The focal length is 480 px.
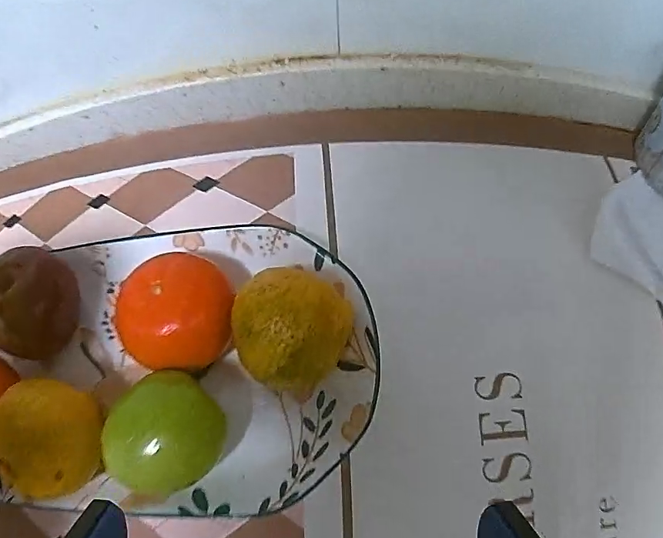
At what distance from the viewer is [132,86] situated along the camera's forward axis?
0.32 metres

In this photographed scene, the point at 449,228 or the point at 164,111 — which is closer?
the point at 449,228

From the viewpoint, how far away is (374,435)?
23.9 centimetres

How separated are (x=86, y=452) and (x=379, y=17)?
1.042ft

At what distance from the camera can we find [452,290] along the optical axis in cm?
28.0

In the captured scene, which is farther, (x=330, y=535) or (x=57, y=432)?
(x=330, y=535)

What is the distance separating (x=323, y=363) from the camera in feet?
0.69

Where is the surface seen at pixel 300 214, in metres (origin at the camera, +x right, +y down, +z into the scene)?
(-0.020, -0.036, 0.309)

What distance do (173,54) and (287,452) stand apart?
0.28 metres

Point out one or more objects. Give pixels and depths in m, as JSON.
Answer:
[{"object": "white tissue", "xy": [657, 237], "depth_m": 0.290}]

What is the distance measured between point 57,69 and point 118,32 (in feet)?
0.20

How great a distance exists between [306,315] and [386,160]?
169mm

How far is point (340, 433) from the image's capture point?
0.22 meters

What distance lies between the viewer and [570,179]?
327 mm

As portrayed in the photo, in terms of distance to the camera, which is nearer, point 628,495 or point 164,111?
point 628,495

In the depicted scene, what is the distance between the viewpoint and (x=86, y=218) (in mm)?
317

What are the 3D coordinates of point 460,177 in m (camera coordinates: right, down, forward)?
(0.090, -0.067, 0.324)

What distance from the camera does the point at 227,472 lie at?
0.22 metres
